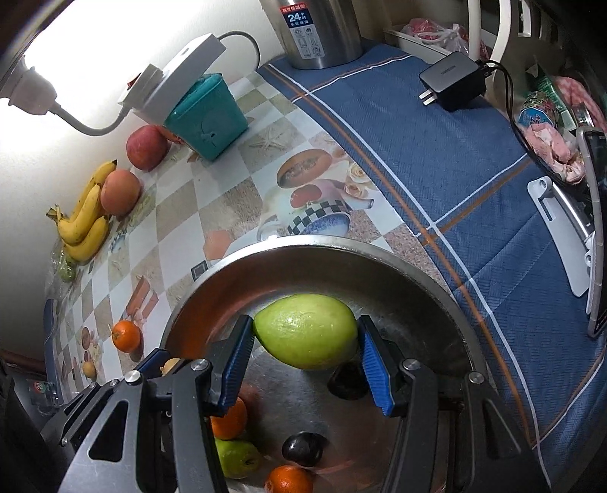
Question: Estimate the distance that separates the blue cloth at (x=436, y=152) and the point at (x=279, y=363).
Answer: 0.221 m

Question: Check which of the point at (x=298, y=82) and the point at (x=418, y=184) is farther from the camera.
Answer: the point at (x=298, y=82)

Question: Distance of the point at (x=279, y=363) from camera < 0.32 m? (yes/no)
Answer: yes

